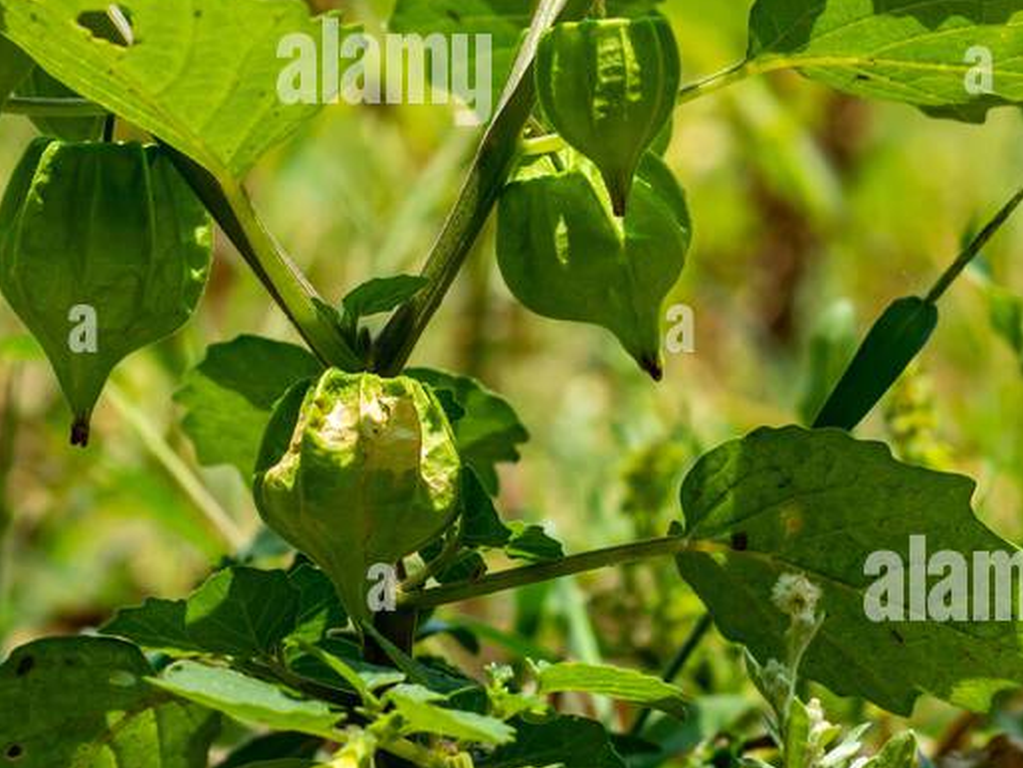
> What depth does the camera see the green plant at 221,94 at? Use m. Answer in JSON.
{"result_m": 0.314}
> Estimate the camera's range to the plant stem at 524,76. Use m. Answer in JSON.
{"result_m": 0.333}
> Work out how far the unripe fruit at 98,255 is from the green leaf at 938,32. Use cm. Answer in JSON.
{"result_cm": 8.0}
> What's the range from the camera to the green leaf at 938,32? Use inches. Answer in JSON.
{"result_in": 12.9}
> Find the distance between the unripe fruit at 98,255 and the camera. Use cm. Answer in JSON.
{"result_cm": 32.3}
